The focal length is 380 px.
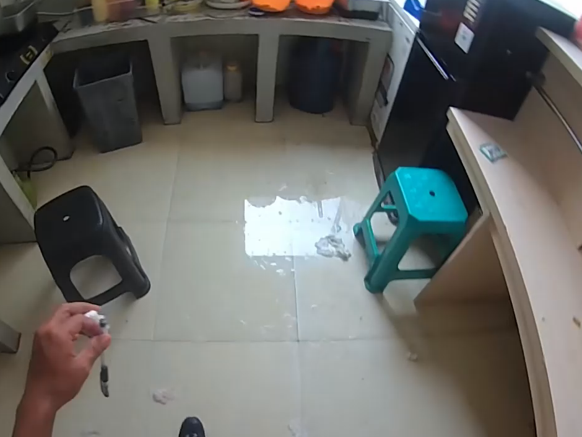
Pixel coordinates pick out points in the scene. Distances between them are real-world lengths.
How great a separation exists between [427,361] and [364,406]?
1.070 feet

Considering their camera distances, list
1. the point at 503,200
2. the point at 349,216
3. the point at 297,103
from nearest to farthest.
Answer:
the point at 503,200
the point at 349,216
the point at 297,103

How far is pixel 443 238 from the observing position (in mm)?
1544

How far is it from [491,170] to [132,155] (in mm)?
1819

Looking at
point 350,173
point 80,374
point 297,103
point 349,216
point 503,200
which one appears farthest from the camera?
point 297,103

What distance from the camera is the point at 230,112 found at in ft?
7.90

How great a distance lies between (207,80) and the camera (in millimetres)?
2220

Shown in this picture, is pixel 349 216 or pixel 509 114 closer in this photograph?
pixel 509 114

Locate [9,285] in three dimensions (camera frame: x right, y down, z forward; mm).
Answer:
(-1319, 260, 1410)

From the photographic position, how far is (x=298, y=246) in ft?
5.80

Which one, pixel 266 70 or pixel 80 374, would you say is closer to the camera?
pixel 80 374

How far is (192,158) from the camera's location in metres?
2.05

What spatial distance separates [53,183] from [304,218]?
4.580 feet

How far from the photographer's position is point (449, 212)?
135.4 cm

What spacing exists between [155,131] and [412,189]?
4.898ft

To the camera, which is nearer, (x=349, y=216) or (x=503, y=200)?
(x=503, y=200)

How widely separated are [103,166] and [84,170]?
118 millimetres

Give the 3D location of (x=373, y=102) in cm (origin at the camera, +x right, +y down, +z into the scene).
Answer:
(48.7, -69.5, 214.2)

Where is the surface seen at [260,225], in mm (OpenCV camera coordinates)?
(-146, 31, 1803)

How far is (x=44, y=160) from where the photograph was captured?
5.650ft

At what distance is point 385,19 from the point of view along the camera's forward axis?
192.0cm

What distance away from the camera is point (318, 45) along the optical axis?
1939 mm

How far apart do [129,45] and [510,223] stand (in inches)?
74.13
